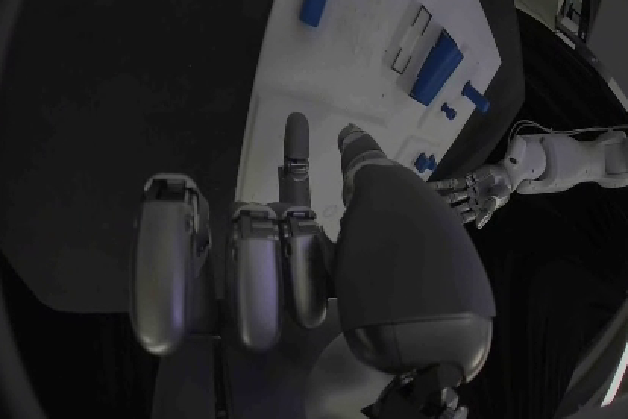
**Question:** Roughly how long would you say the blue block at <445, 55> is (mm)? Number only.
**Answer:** 64

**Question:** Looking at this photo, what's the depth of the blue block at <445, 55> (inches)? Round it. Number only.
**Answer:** 7

